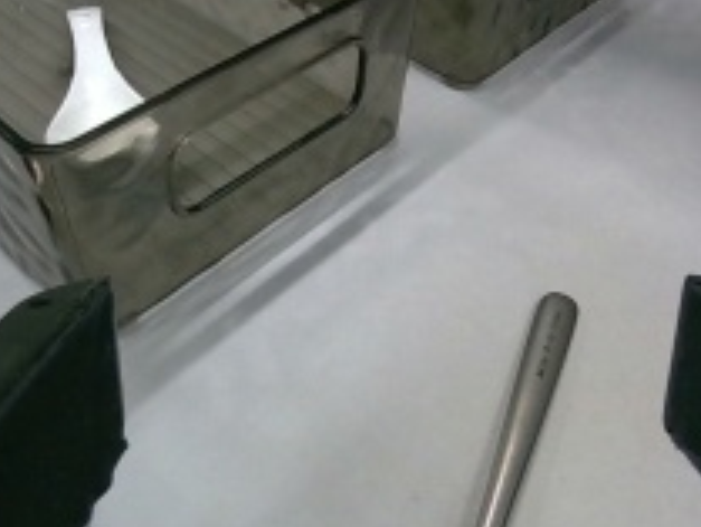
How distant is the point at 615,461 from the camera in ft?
0.689

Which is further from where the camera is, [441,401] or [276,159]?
[276,159]

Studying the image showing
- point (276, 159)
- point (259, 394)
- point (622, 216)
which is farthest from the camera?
point (622, 216)

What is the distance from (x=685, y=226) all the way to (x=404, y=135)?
0.115m

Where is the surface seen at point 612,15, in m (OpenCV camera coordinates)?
(0.137, -0.130, 0.382)

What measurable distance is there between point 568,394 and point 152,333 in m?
0.131

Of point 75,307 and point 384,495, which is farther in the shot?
point 384,495

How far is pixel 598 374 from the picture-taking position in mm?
230

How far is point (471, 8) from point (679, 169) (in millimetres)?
108

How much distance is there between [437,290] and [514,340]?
31mm

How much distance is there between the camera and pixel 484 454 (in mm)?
209

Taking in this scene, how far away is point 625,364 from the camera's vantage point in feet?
0.766

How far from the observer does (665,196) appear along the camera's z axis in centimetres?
28.9

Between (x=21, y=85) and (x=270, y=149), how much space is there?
4.52 inches

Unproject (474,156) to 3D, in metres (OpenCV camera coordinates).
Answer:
(0.051, -0.044, 0.298)

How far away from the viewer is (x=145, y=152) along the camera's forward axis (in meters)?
0.191

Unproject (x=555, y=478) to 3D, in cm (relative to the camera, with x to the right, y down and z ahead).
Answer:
(5.8, 6.0, 20.5)

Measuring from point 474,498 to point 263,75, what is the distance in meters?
0.133

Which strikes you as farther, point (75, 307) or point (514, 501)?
point (514, 501)

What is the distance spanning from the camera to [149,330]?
23.0cm

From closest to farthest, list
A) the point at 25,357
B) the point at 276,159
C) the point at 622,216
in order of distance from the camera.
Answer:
the point at 25,357
the point at 276,159
the point at 622,216

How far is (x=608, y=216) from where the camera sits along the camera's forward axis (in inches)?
11.00

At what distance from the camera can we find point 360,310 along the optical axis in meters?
0.241
